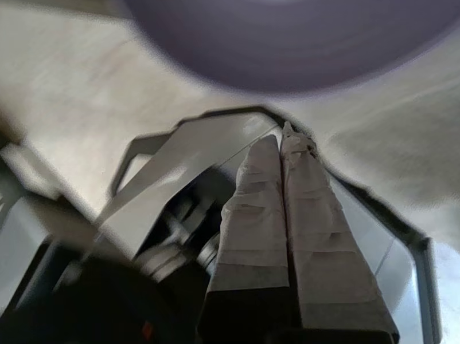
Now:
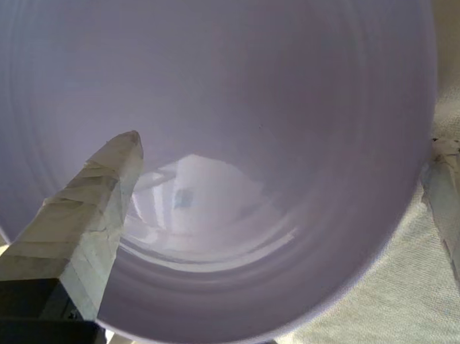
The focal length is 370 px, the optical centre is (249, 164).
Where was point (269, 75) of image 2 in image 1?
out of view
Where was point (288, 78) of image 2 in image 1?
out of view
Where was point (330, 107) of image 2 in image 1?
out of view
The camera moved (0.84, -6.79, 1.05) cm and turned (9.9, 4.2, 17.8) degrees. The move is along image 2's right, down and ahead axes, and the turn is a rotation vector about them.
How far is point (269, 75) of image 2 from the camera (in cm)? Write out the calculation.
Same point in image 1: out of view, so can't triangulate
Depth ≈ 13.0 cm
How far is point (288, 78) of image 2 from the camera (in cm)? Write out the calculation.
Same point in image 1: out of view, so can't triangulate
Depth ≈ 12.7 cm
